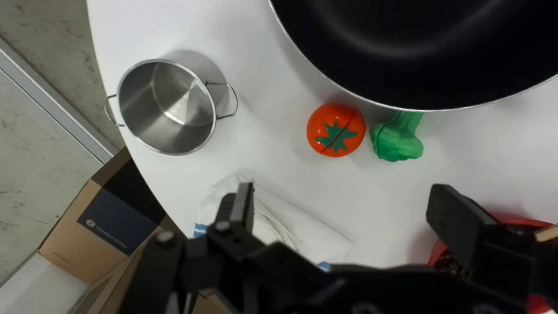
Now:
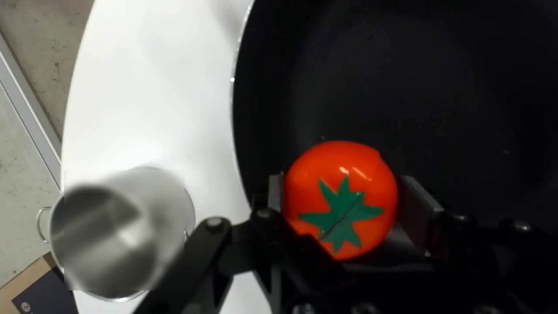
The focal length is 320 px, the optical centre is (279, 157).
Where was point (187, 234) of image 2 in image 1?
[227, 97]
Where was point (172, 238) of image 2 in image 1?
[220, 96]
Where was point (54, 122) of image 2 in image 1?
[39, 70]
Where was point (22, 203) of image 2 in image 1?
[40, 156]
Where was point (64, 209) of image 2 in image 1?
[126, 94]
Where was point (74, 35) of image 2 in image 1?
out of view
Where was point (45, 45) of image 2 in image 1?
out of view
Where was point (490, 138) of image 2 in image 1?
out of view
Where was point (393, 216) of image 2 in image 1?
on the gripper
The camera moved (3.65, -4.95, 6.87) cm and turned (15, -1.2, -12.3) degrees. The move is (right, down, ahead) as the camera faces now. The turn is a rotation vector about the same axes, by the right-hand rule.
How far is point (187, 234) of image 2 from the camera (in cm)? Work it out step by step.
Same point in image 1: (227, 97)
Lens distortion: small
Without the rotation = (227, 97) rotated by (-15, 1.2, 12.3) degrees = (240, 172)
Shift in y = 172 - 234 = -62 px
Pixels from centre = 172 - 157 = 15 px
Depth = (focal length * move down - pixels from centre * move ahead) / shift = (320 * (-4.95) - 15 * 6.87) / (-62) = (-1584 - 103.05) / (-62) = -1687.05 / (-62) = 27.2 cm
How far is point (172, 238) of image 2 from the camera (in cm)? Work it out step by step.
Same point in image 1: (220, 96)
Lens distortion: small
Without the rotation = (220, 96) rotated by (-15, 1.2, 12.3) degrees = (233, 170)
Shift in y = 170 - 238 = -68 px
Pixels from centre = 170 - 157 = 13 px
Depth = (focal length * move down - pixels from centre * move ahead) / shift = (320 * (-4.95) - 13 * 6.87) / (-68) = (-1584 - 89.31) / (-68) = -1673.31 / (-68) = 24.6 cm
